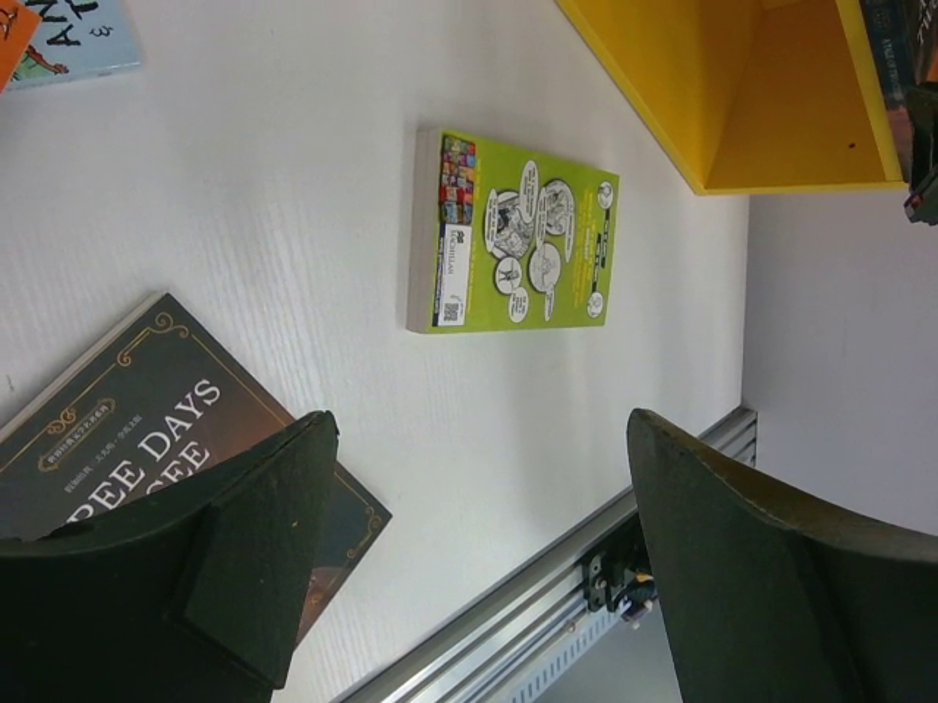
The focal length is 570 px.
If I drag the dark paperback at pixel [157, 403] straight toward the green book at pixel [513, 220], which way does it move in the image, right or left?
right
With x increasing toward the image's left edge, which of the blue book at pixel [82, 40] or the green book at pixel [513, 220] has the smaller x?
the green book
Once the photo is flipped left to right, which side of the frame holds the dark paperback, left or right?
right
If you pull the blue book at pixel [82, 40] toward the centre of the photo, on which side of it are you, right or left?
right
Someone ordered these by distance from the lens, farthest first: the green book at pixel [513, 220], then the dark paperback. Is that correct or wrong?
correct
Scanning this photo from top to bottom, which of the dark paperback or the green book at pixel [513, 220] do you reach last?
the dark paperback
